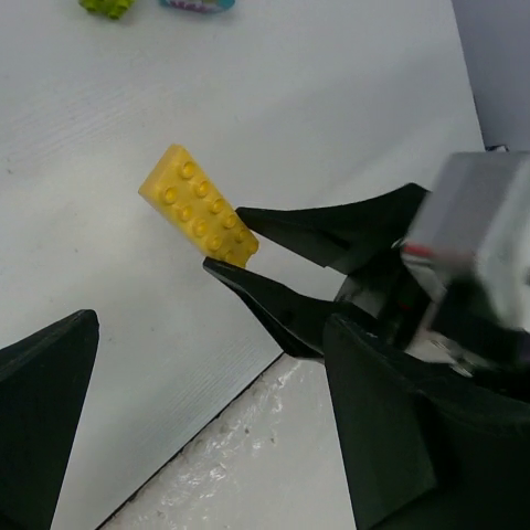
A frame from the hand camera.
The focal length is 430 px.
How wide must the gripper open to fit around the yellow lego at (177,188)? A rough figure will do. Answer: about 3 centimeters
